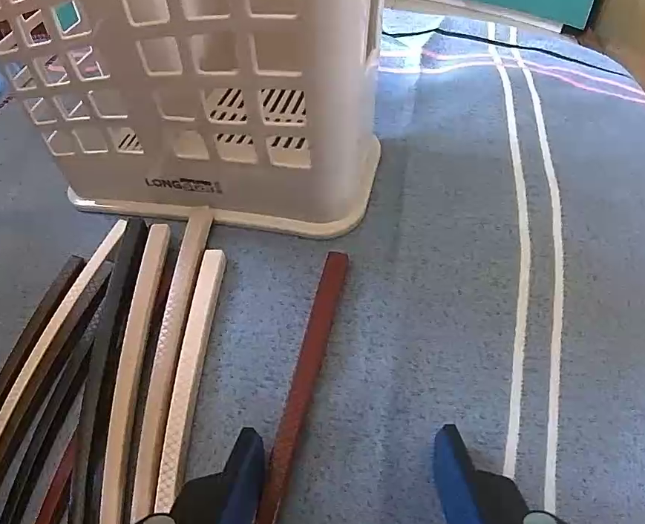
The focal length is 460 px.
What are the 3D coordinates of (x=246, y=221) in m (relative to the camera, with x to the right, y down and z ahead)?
(-0.029, -0.016, 0.172)

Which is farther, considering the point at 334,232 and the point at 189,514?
the point at 334,232

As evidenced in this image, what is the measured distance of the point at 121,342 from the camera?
148 mm

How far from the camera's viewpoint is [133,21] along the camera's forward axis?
11.1cm

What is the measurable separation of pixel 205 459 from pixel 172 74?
4.57 inches

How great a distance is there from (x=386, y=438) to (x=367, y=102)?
0.11 m

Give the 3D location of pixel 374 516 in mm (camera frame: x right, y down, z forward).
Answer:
(14, 70, 112)

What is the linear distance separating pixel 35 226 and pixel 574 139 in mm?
253

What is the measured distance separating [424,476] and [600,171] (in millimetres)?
149

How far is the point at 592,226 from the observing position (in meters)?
0.16

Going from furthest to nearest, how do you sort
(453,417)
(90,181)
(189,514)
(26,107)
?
(90,181) > (26,107) > (453,417) > (189,514)

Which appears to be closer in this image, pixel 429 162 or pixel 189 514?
pixel 189 514

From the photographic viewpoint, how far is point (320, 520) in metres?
0.11

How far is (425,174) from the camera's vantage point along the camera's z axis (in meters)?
0.18

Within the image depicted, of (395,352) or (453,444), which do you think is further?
(395,352)

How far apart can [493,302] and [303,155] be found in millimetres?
79

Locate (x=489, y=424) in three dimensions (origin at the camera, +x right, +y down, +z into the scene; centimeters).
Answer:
(5.0, 4.8, 12.5)

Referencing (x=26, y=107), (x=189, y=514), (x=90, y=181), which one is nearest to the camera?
(x=189, y=514)

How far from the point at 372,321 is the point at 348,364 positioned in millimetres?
17

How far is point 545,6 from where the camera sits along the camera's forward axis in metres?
1.20

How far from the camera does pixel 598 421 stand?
120 millimetres

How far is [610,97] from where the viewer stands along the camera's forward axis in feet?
0.68

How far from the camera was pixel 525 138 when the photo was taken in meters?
0.19
